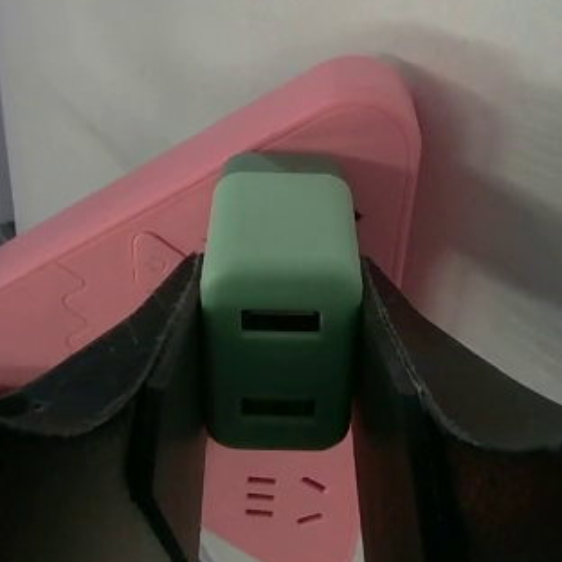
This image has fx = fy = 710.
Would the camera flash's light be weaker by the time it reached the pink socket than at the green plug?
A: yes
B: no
A
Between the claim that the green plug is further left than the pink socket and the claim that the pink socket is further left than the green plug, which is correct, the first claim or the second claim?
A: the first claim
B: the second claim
B
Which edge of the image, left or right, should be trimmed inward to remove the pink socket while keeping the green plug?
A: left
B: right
A
